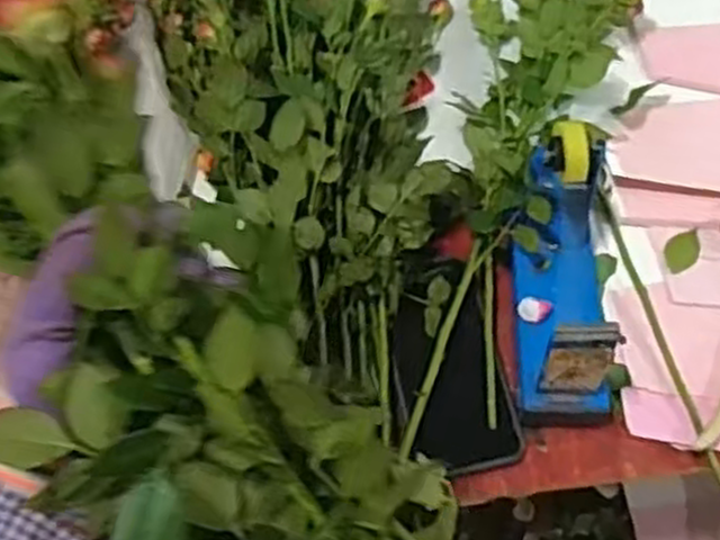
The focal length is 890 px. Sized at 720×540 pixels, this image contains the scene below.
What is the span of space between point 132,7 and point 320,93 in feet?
0.61

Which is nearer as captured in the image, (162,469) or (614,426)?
(162,469)

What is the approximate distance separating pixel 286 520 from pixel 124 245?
0.12 metres

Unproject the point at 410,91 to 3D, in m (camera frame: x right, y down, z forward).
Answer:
(0.043, -0.153, 0.765)

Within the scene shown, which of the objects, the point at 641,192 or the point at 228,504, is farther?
the point at 641,192

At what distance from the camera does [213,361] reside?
300 mm

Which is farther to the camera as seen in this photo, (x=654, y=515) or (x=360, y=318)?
(x=654, y=515)

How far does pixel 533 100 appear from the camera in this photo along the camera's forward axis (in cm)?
71.2

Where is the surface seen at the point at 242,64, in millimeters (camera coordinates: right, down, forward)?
(-92, -161, 701)

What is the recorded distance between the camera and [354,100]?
2.248 ft

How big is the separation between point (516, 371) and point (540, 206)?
0.396 feet

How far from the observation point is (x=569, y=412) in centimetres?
61.5

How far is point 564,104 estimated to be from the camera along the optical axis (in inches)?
28.11

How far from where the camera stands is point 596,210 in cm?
69.4

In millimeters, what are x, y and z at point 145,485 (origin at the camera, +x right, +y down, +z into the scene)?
(-72, 72, 300)

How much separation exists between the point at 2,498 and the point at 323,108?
42.0cm

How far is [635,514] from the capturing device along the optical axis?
102.6 cm

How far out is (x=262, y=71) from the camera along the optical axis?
0.70 meters

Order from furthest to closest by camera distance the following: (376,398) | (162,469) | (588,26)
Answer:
1. (588,26)
2. (376,398)
3. (162,469)

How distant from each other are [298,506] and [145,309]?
0.316 ft

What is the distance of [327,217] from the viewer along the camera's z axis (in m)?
0.67

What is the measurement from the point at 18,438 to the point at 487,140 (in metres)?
0.46

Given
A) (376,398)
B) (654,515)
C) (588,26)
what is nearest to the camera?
(376,398)
